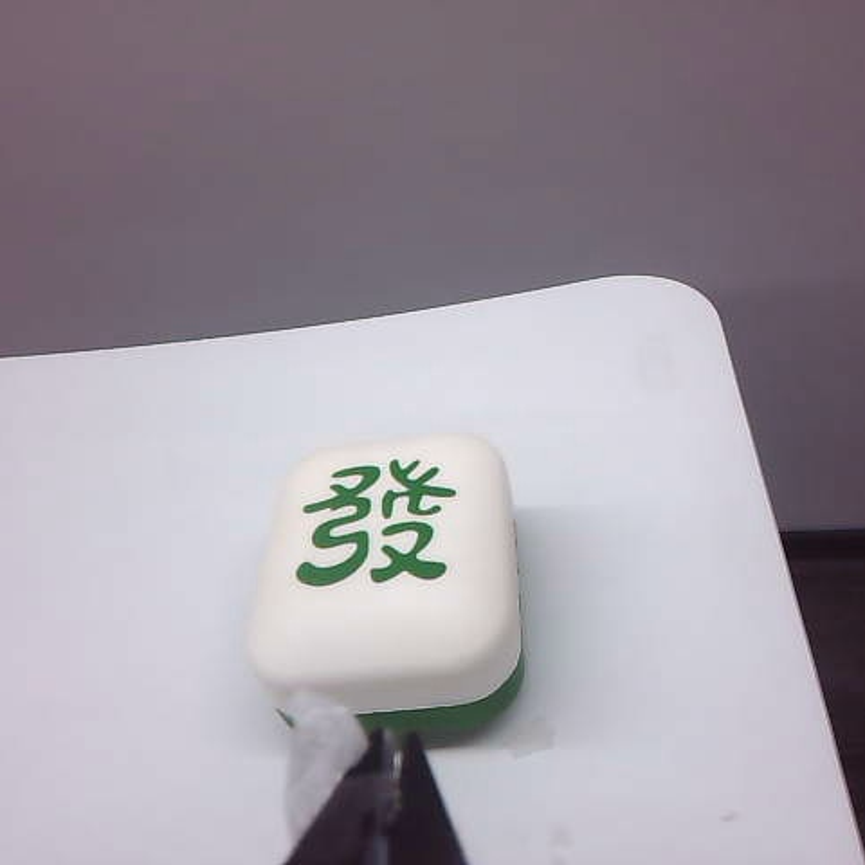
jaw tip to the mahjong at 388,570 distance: 0.16 m.
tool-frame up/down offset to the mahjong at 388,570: 0.09 m down.
